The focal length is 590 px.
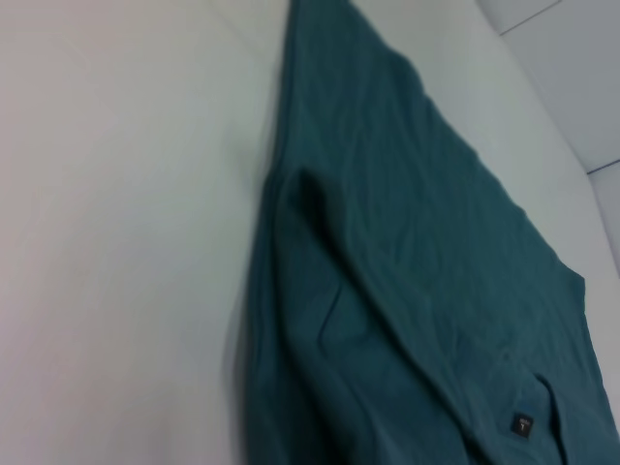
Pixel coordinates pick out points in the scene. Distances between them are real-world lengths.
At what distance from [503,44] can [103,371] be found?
0.908 metres

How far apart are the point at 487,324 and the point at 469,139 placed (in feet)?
0.728

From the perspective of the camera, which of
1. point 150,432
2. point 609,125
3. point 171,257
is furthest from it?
point 609,125

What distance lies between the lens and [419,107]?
1.656ft

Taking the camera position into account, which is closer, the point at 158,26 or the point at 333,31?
the point at 158,26

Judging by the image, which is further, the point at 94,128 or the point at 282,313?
the point at 282,313

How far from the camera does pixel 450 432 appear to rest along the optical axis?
0.327m

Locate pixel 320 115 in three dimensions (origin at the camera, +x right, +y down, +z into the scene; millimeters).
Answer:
(10, -73, 358)

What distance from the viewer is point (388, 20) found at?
0.527 meters

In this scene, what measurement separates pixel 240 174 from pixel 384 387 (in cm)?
12.4

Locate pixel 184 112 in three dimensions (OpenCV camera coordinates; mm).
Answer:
(-52, -55, 262)

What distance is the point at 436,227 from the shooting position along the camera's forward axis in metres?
0.442

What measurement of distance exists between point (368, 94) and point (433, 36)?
0.794 ft

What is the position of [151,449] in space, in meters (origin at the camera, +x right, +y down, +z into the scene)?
(-0.048, 0.068, 0.190)

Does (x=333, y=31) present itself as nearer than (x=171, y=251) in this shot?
No

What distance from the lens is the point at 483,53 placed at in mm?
798

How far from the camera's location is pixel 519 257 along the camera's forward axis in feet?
1.901

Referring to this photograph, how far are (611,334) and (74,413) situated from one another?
78.2 centimetres

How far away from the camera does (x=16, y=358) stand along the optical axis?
16.6 centimetres

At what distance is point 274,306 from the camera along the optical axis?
261mm

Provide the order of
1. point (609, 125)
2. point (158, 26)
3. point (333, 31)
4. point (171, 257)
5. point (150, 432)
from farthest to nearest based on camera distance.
point (609, 125) → point (333, 31) → point (158, 26) → point (171, 257) → point (150, 432)

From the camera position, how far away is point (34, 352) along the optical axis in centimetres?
17.1

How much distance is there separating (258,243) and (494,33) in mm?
781
